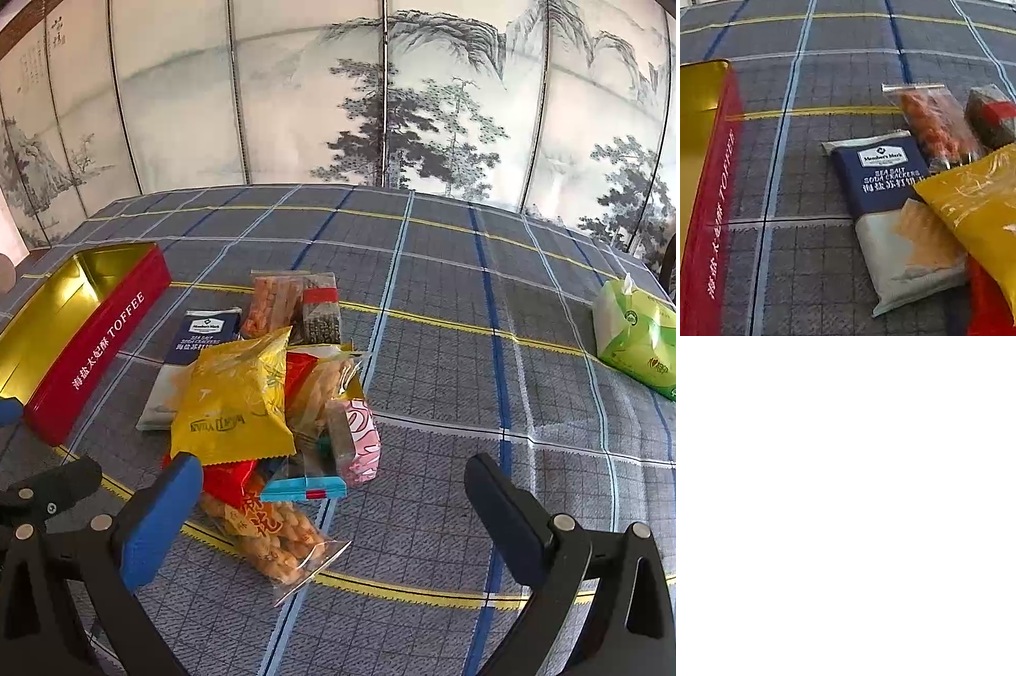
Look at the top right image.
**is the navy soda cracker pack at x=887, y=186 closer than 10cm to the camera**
no

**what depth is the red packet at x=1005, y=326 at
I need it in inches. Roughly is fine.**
6in

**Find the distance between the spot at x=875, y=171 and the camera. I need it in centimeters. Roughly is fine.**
22cm

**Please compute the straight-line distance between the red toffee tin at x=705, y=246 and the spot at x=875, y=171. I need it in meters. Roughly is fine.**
0.11m

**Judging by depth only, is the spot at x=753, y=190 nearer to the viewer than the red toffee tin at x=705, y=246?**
no

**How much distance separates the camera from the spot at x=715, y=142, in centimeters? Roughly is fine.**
20cm

